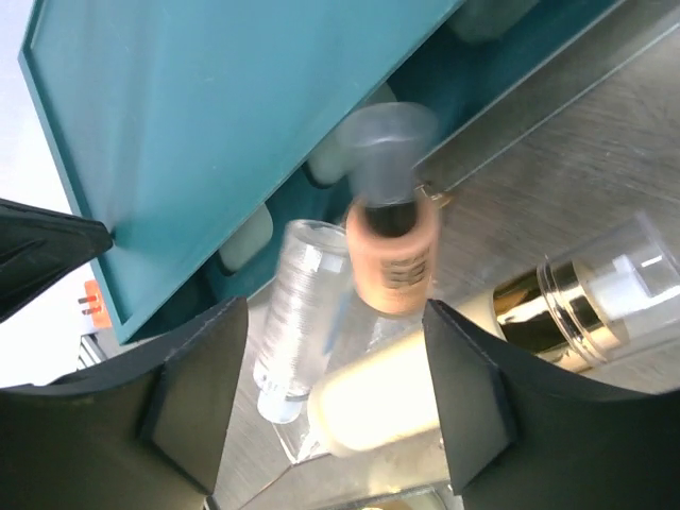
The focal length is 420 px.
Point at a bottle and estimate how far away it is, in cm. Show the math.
Pixel: (312, 281)
Edge pixels: (267, 314), (337, 331)
Size in pixels = sqrt((337 - 267)^2 + (331 - 314)^2) = 72 px
Real size ≈ 3.9 cm
Depth = focal length * real size / size in pixels = 420 * 3.9 / 72 = 22.8 cm
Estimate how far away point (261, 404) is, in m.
0.237
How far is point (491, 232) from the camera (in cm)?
26.8
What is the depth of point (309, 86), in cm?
14.3
